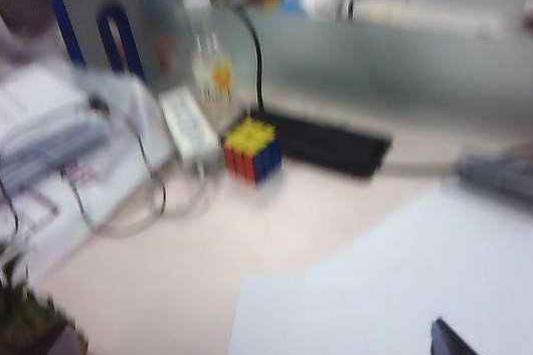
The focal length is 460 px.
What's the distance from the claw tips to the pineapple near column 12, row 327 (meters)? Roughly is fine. 0.34 m from the fingertips.
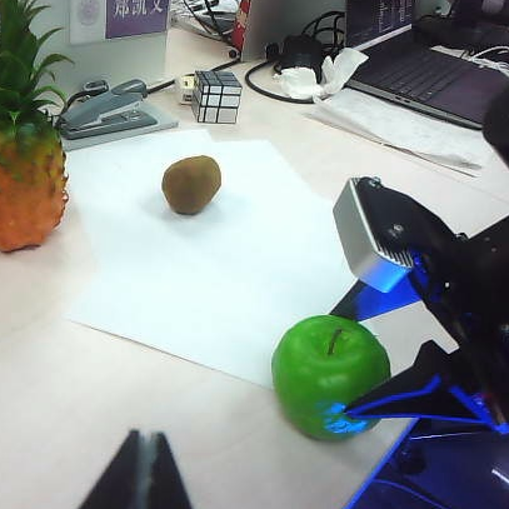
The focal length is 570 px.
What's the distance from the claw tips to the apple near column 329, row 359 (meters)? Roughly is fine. 0.30 m from the fingertips.
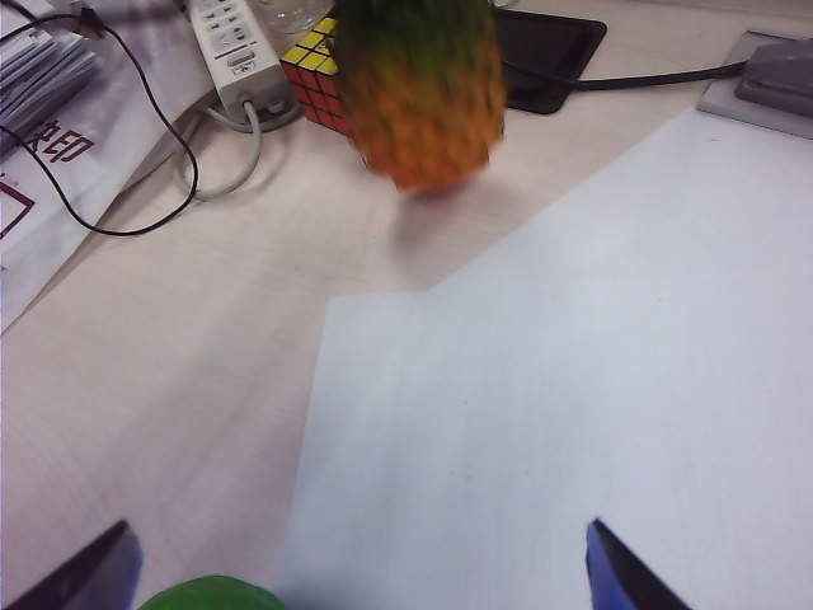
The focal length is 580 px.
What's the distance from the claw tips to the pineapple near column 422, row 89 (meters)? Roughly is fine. 0.26 m from the fingertips.
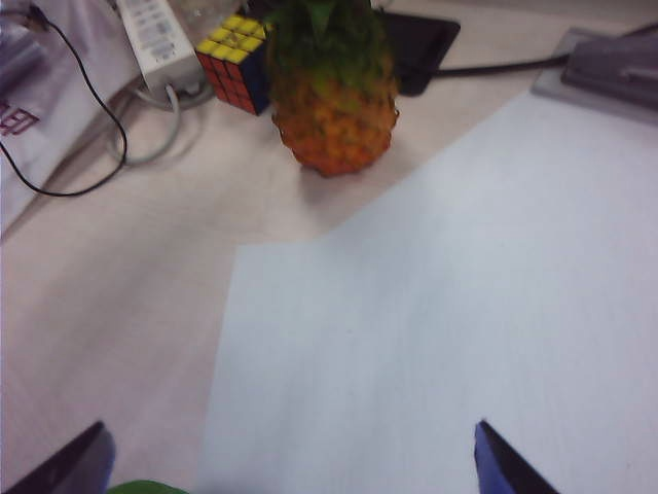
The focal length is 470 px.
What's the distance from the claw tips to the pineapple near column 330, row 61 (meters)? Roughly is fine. 0.26 m from the fingertips.
